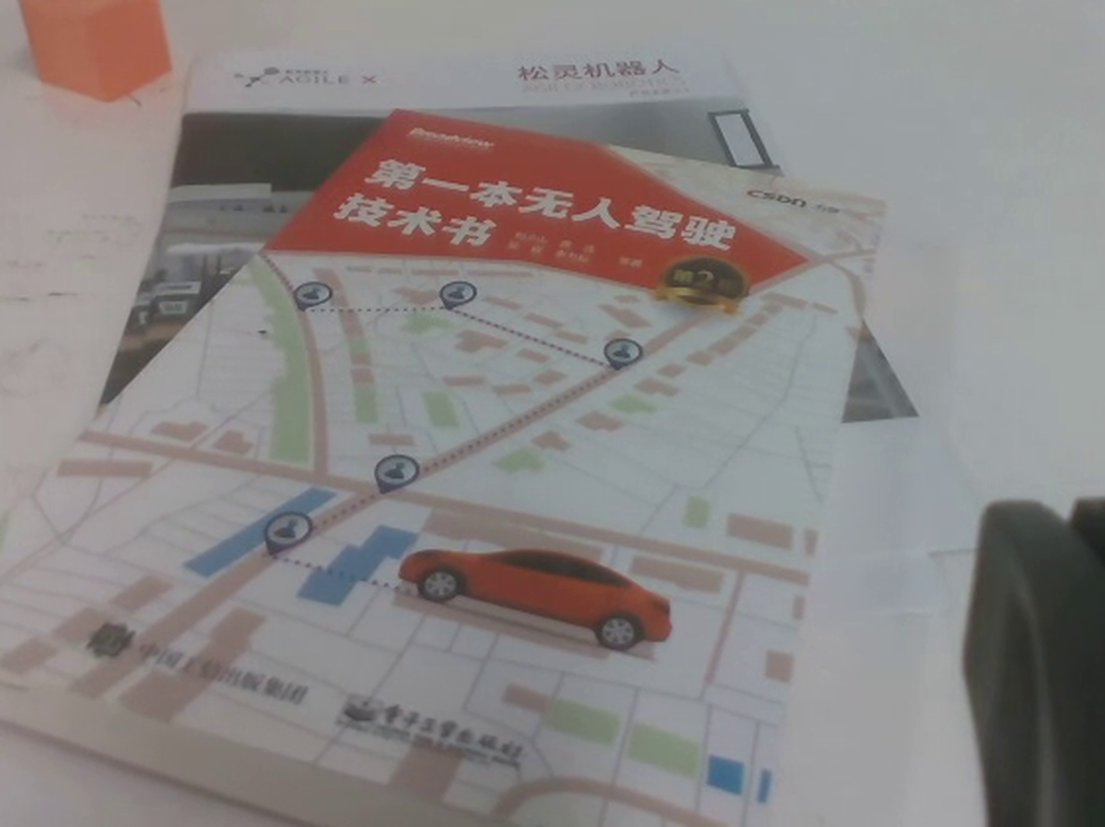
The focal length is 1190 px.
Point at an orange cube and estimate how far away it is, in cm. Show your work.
Location: (97, 30)
Endpoints: (30, 51), (162, 20)
Size in the image = sqrt((162 - 30)**2 + (51 - 20)**2) = 136 px
Actual size ~ 5.1 cm
Depth = focal length * actual size / size in the image = 1190 * 5.1 / 136 = 44.6 cm
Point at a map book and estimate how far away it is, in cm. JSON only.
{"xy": [493, 453], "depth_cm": 30.1}
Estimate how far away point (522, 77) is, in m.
0.49
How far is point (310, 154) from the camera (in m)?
0.43
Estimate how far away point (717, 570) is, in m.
0.28
